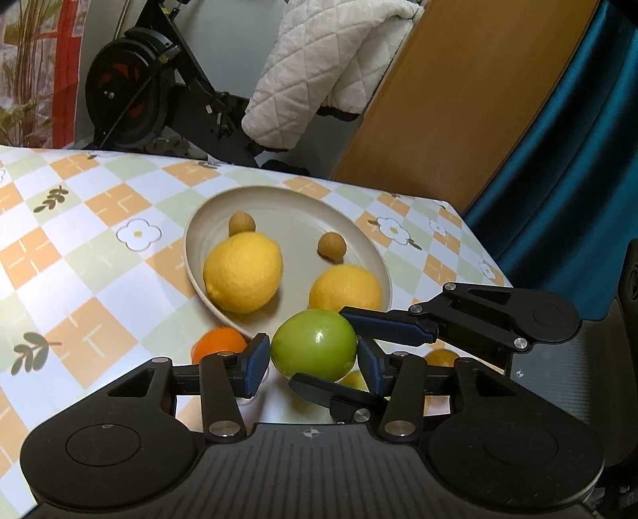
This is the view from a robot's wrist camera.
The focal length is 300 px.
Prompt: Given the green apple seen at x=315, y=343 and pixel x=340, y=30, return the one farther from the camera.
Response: It's pixel x=340, y=30.

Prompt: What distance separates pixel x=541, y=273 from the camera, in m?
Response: Roughly 0.502 meters.

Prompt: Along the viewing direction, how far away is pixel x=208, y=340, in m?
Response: 0.174 meters.

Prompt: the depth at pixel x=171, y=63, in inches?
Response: Around 29.3 inches.

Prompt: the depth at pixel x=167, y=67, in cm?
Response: It's 75.1 centimeters away.

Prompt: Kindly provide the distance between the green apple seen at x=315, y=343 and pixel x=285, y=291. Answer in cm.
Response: My estimate is 11.8 centimeters.

